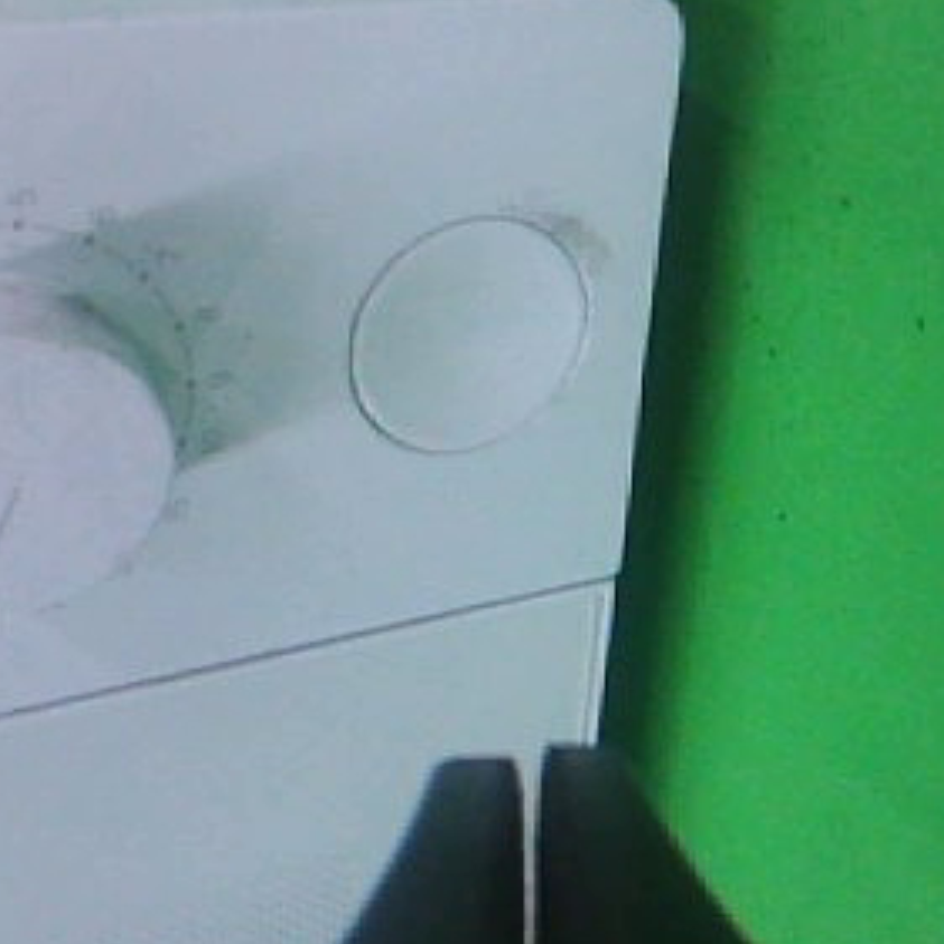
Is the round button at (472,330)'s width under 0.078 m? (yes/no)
yes
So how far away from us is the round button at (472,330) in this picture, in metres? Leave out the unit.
0.224
